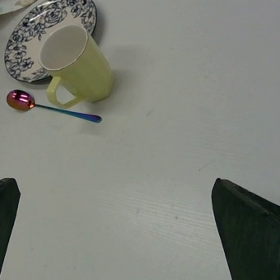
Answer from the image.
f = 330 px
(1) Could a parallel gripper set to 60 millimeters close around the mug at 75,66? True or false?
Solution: False.
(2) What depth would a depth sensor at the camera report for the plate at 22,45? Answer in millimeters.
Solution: Around 680 millimeters.
